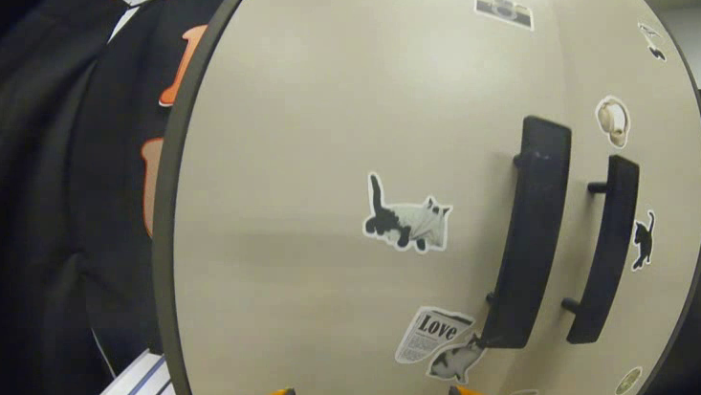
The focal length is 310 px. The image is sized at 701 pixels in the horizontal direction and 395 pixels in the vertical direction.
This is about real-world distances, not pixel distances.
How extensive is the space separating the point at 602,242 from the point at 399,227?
124 mm

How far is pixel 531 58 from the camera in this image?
0.170 metres

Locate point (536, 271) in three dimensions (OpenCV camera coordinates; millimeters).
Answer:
(95, 40, 132)

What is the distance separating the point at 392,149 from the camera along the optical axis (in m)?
0.170

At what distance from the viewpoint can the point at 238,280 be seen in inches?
6.67

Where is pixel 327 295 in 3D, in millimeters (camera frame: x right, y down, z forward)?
(-14, 64, 170)

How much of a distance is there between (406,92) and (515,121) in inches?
2.82

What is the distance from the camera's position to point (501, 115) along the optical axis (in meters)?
0.170

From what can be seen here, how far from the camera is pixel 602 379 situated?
0.166 metres

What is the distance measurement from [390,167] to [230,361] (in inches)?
7.02

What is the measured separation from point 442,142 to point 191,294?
0.187 m

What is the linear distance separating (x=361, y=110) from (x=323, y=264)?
0.103 m

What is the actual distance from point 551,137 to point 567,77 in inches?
3.85

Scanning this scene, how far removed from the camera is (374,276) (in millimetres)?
170

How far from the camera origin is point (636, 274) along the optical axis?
6.40 inches

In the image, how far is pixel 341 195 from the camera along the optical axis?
6.70 inches

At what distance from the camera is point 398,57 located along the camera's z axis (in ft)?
0.562

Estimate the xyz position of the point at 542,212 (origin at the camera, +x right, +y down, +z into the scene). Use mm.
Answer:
(95, 5, 131)
